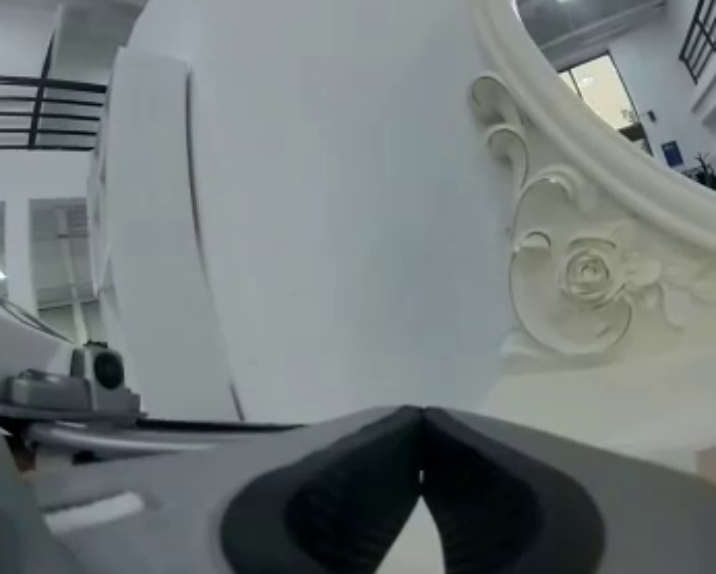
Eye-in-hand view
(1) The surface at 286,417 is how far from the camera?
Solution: The distance from the camera to the surface at 286,417 is 0.720 metres.
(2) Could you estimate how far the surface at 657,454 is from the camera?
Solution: The surface at 657,454 is at a depth of 0.122 metres.
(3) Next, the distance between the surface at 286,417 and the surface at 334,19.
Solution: Measured point to point, the surface at 286,417 and the surface at 334,19 are 0.830 metres apart.
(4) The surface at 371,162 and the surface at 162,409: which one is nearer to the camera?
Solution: Between the surface at 371,162 and the surface at 162,409, the one that comes first in depth is the surface at 371,162.
